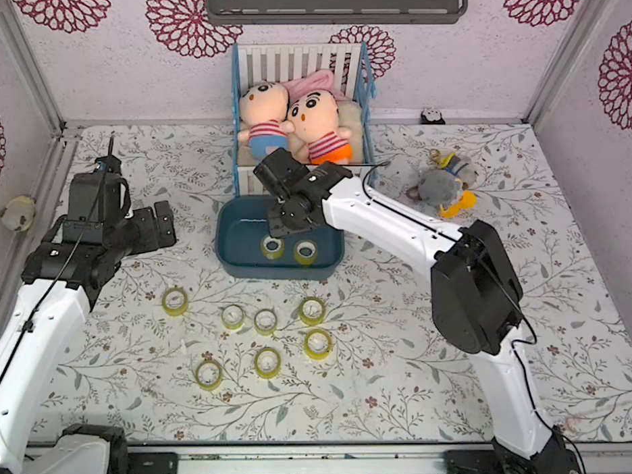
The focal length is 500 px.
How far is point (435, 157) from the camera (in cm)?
117.2
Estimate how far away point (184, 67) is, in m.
1.16
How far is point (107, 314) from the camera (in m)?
0.93
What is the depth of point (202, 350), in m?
0.89
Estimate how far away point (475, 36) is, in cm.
111.8
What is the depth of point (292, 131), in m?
1.06
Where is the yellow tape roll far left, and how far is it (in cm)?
(175, 301), 94.5 cm
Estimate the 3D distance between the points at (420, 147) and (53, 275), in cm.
90.2
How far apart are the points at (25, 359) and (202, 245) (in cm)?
56.8
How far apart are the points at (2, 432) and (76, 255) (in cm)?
16.1
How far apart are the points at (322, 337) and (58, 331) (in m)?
0.51
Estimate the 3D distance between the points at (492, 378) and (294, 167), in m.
0.38
